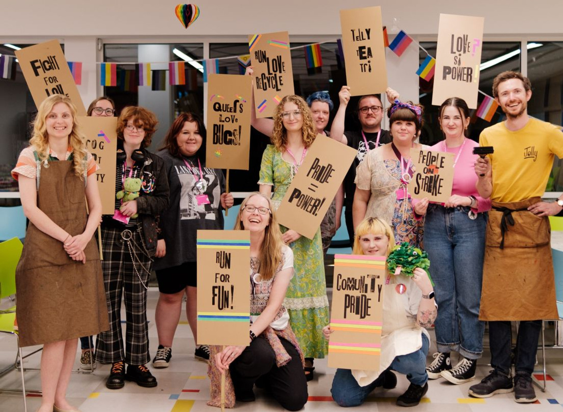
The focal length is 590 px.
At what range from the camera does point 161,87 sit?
5.61 metres

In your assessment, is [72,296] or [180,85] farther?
[180,85]

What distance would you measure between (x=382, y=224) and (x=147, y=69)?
3.25 m

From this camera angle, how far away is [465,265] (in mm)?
3217

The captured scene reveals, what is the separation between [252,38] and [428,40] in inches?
89.4

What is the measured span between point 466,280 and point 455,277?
68mm

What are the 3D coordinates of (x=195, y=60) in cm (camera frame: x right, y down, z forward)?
(-78, -132, 539)

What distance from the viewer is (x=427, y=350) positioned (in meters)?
3.01

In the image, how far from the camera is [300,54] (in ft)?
18.0

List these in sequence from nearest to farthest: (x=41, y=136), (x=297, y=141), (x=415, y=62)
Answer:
(x=41, y=136), (x=297, y=141), (x=415, y=62)

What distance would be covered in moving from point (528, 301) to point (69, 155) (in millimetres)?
2365

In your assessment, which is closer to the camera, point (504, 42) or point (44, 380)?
point (44, 380)

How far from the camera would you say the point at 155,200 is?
3.22 m

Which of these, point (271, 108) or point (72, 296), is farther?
point (271, 108)

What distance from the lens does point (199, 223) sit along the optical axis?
3.52 m

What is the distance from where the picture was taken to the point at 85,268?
2.74 meters

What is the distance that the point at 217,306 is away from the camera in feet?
8.19

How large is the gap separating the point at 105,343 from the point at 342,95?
6.51ft

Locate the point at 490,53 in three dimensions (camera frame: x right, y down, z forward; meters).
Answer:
(1.94, -1.42, 5.52)

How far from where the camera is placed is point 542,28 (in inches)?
207

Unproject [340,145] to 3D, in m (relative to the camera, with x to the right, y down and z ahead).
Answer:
(0.32, -0.32, 3.16)

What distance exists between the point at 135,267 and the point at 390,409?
1.51 m

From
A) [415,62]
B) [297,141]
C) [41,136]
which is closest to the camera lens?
[41,136]
